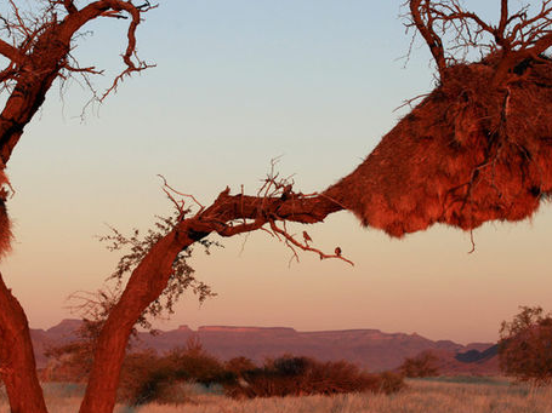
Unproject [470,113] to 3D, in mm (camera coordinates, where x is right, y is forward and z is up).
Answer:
(1917, 8471, 939)

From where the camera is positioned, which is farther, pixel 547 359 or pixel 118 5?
pixel 547 359

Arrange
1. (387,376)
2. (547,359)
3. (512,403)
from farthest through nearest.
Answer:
(547,359) → (387,376) → (512,403)

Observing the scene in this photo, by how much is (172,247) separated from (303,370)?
74.9 ft

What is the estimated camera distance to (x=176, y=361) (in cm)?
3213

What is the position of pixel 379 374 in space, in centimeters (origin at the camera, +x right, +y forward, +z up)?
(404, 3380, -672)

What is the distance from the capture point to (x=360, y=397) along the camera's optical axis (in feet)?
80.7

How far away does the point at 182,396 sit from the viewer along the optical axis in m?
26.2

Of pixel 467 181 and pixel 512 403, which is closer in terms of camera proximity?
pixel 467 181

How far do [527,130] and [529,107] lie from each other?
26 centimetres

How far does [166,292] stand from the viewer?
25825mm

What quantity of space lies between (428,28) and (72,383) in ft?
97.4

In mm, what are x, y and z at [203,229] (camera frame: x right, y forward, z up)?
(-794, 8878, -251)

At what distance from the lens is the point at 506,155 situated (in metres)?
8.66

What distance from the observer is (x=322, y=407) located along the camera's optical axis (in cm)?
2123

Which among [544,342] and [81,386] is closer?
[81,386]

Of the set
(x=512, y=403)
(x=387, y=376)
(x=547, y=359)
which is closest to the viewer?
(x=512, y=403)

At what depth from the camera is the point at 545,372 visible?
3959cm

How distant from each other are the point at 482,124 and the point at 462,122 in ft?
0.73

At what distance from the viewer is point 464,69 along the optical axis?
896 cm

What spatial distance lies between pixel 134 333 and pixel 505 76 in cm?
2217

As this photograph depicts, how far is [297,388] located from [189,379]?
20.3ft

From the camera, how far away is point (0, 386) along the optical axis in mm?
28965
